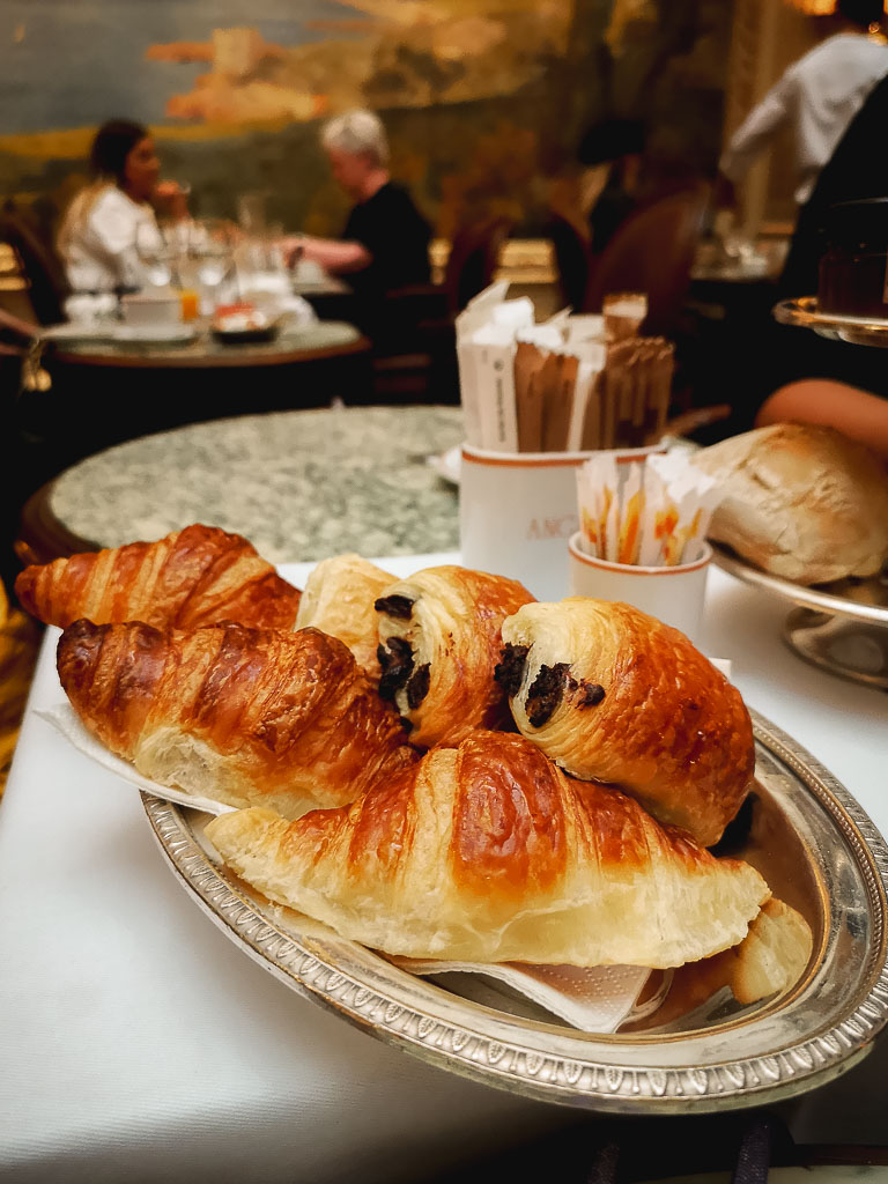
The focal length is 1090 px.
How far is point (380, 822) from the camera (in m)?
0.418
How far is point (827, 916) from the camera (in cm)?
43.5
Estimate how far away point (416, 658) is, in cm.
48.6
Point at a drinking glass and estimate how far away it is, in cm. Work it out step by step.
Position in the image: (211, 256)
Edges: (211, 217), (211, 310)
Size in pixels = 310 - 217 = 93 px
Real size ~ 15.4 cm
Depth = focal length * real size / size in pixels = 1090 * 15.4 / 93 = 180.5 cm
